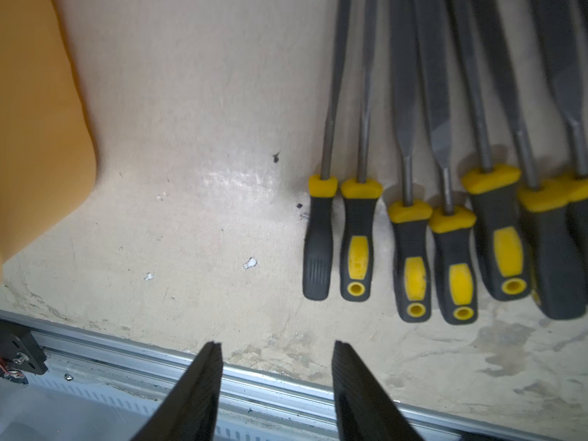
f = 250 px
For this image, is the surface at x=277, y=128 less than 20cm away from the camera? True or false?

True

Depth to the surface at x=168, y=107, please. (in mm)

111

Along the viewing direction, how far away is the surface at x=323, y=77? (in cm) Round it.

10

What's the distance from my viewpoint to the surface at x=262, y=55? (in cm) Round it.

10

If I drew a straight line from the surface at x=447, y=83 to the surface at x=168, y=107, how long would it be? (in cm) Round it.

11

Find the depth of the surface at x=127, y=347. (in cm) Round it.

22

